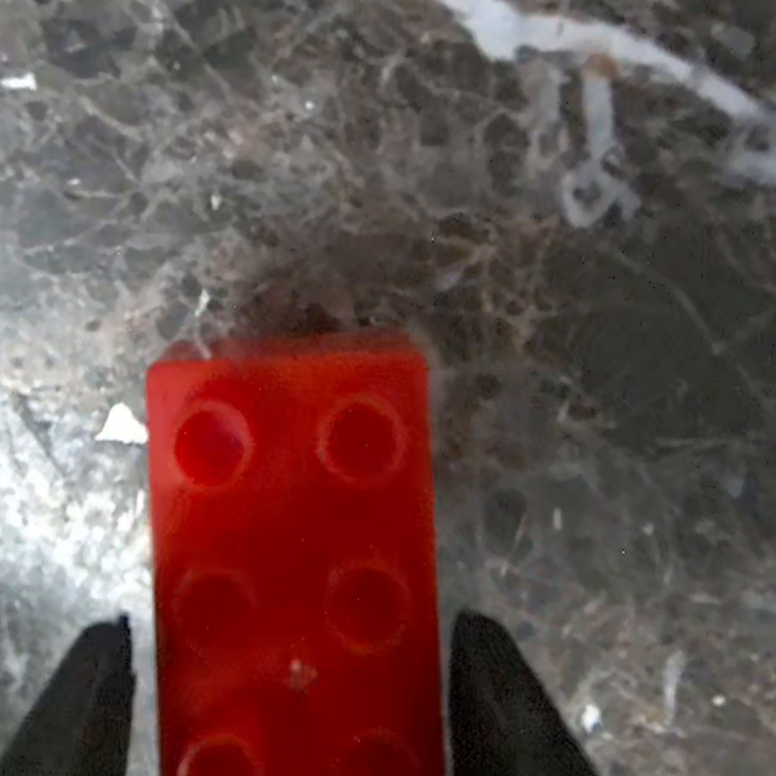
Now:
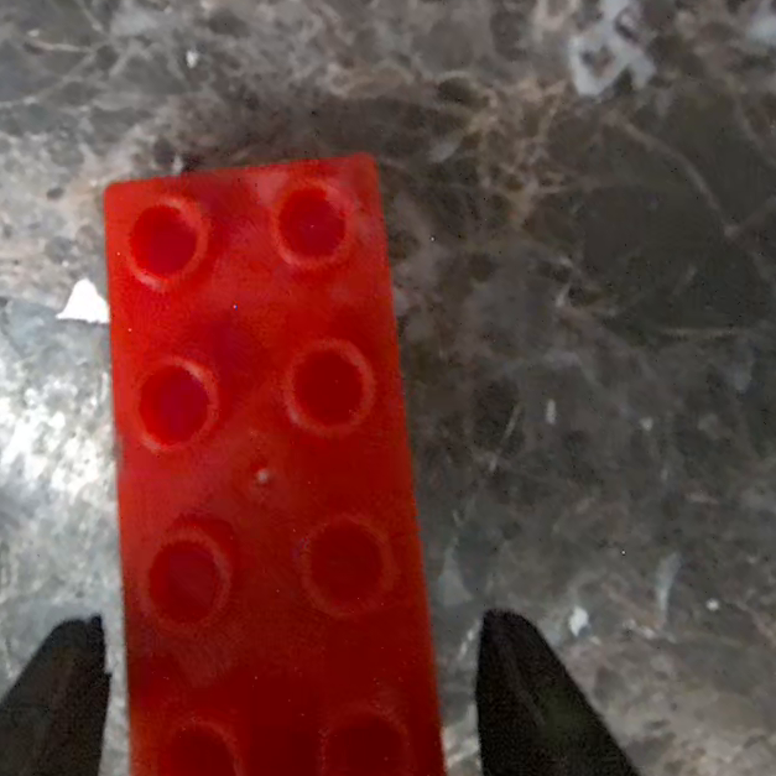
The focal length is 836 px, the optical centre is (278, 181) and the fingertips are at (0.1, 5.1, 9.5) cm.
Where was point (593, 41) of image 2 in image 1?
[582, 178]
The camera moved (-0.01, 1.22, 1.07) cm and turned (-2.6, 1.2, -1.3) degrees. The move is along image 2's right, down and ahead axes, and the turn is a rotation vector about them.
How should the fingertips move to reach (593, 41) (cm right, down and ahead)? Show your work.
Same point in image 1: (582, 178)
Lens distortion: small, but non-square pixels can throw off triangulation
Depth by eye ≈ 10.9 cm
Right of the camera = (x - centre x) * depth / focal length = (593 - 278) * 10.9 / 836 = 4.1 cm
Down from the camera = (y - centre y) * depth / focal length = (41 - 181) * 10.9 / 836 = -1.8 cm
From the fingertips = (right, down, depth) - fingertips = (4.1, -1.8, 10.9) - (0.1, 5.1, 9.5) = (4.0, -6.9, 1.4) cm
Between the fingers? no
